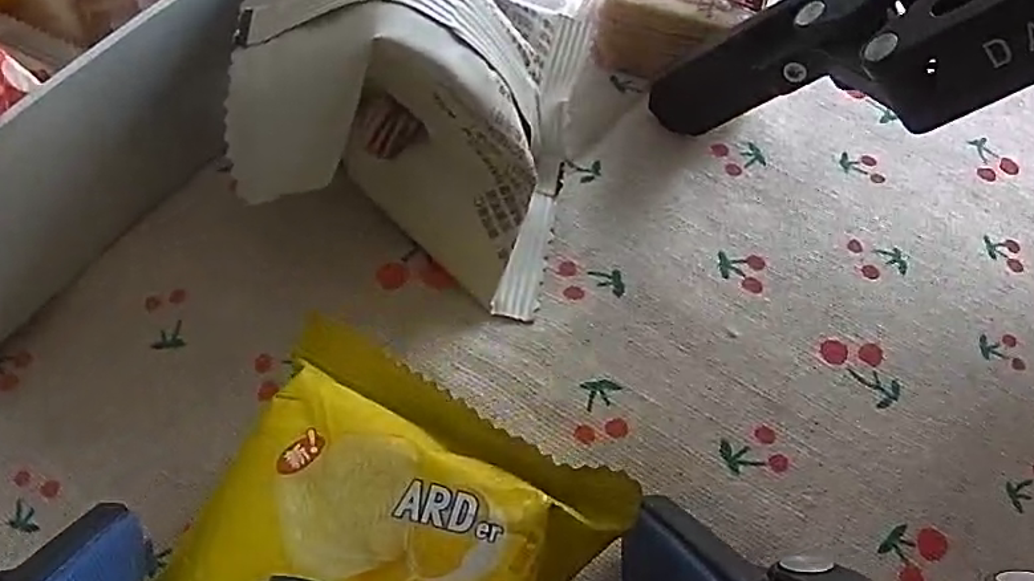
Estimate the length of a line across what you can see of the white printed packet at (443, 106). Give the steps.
Physical size ≈ 7.4 cm
Edge pixels: (239, 12), (560, 160)
Size in the image = sqrt((560 - 239)^2 + (160 - 12)^2) = 353 px
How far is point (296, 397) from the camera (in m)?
0.15
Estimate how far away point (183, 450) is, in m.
0.18
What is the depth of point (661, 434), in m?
0.17
